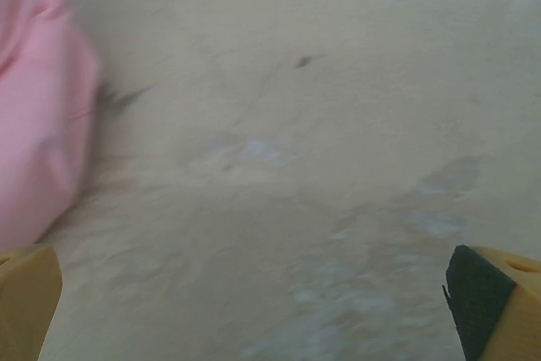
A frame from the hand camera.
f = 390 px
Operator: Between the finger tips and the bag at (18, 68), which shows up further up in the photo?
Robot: In the photo, the bag at (18, 68) appears further up.
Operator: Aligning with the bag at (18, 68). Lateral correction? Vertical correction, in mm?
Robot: To aim the arm at the bag, jog it 96 millimeters left and 22 millimeters up.
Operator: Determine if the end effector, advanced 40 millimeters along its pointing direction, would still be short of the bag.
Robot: Yes
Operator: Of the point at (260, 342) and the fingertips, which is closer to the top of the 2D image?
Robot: The fingertips are nearer the top of the 2D image than the point at (260, 342).
